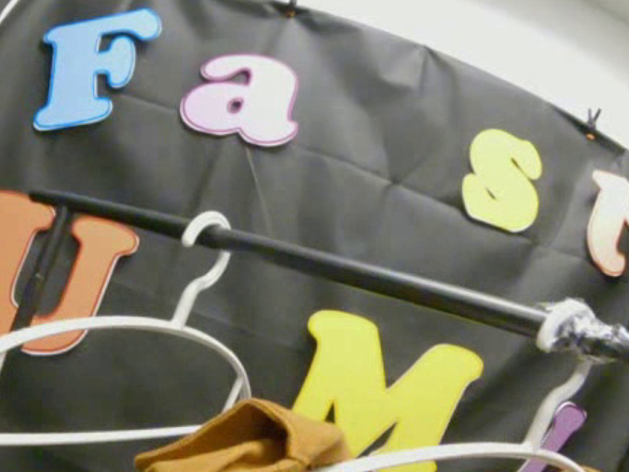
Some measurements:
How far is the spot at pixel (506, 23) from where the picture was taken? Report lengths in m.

approx. 1.495 meters

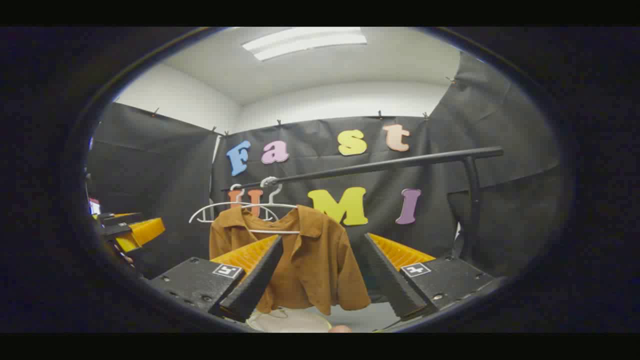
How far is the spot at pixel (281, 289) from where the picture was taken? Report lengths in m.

approx. 0.398 meters

